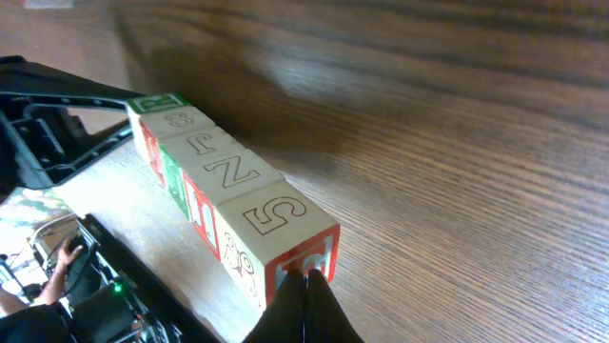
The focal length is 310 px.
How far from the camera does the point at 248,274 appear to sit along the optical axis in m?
0.098

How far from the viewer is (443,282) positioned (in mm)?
120

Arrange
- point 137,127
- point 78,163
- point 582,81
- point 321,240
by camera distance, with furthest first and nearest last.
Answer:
point 78,163 → point 137,127 → point 321,240 → point 582,81

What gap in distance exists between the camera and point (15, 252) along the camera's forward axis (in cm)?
211.1

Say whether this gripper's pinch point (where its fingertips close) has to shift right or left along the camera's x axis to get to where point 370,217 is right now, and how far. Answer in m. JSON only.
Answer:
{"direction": "right", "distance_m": 0.030}

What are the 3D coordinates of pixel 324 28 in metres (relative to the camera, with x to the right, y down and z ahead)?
(0.008, -0.052, 0.113)

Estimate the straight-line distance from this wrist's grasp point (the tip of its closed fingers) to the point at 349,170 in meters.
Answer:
0.053

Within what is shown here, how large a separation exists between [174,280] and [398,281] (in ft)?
0.996

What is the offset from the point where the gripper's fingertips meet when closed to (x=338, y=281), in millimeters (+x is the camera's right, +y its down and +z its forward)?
(19, 23, 67)

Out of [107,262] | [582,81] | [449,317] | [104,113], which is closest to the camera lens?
[582,81]

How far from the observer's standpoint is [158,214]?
308 millimetres

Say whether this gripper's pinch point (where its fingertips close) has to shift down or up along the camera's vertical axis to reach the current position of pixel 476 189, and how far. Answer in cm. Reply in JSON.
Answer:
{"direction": "up", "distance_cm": 2.9}

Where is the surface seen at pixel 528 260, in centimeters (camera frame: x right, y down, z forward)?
(7.2, 2.8, 9.7)

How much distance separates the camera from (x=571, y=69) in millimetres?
74

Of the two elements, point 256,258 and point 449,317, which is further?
point 449,317

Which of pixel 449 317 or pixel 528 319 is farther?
pixel 449 317

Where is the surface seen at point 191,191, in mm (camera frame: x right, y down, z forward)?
(-44, 9, 124)

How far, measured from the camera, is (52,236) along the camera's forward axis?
7.147ft

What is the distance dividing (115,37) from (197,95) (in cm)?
10.1

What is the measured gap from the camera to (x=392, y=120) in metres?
0.109

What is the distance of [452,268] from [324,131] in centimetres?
7.2

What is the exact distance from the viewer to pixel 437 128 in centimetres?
10.0

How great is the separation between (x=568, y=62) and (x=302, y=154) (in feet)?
0.318

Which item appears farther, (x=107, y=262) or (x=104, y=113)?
(x=107, y=262)

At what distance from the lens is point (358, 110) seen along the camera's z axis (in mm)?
116

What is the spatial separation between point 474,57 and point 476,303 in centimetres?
8.8

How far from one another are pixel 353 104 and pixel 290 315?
0.079 m
